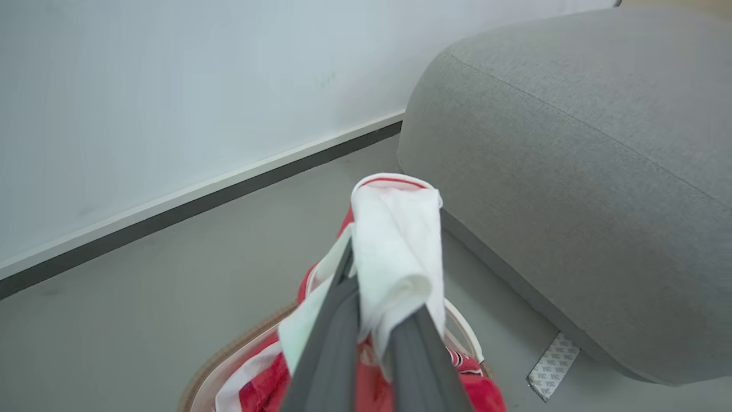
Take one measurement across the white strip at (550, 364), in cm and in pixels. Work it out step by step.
Real size ≈ 4.7 cm
Endpoints: (540, 357), (565, 375)
Size in pixels = √((565 - 540)² + (375 - 357)²) = 31 px
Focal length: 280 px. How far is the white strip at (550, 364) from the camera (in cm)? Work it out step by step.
Depth = focal length · real size / size in pixels = 280 · 4.7 / 31 = 42.5 cm
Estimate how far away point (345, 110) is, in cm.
65.9
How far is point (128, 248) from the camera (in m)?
0.53
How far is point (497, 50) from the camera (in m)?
0.38
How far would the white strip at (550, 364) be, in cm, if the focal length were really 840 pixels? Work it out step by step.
Depth = focal length · real size / size in pixels = 840 · 4.7 / 31 = 127.4 cm
